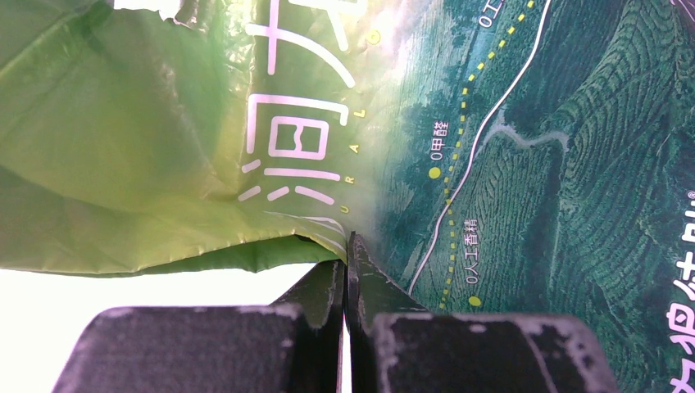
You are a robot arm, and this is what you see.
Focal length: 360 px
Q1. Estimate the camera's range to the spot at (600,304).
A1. 12.9 centimetres

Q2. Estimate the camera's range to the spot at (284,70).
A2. 14.0 centimetres

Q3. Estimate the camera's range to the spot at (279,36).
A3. 13.8 centimetres

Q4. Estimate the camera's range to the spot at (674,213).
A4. 12.6 centimetres

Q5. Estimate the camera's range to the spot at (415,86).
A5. 13.9 centimetres

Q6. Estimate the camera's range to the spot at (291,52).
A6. 14.0 centimetres

